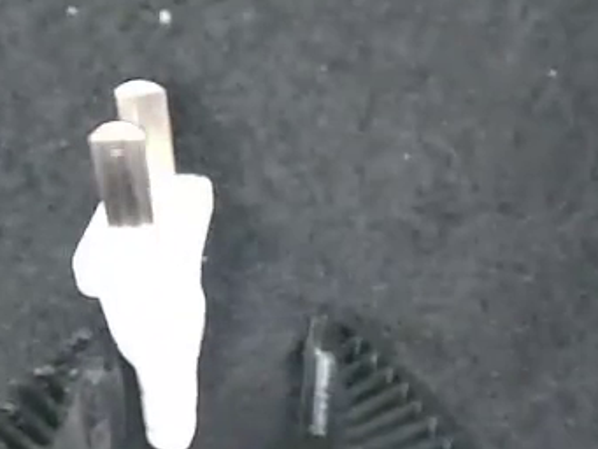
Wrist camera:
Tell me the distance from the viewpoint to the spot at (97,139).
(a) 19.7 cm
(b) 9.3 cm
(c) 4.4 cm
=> (b)
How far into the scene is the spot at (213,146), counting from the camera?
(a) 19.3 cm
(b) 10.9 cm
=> (b)
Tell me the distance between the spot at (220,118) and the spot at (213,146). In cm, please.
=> 0.4 cm
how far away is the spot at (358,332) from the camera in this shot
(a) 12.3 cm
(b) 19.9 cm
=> (a)
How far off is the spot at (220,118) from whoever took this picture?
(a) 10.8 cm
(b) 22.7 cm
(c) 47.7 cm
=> (a)
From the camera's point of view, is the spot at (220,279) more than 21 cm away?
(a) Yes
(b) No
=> (b)
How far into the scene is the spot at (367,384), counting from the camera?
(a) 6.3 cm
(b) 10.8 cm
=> (b)
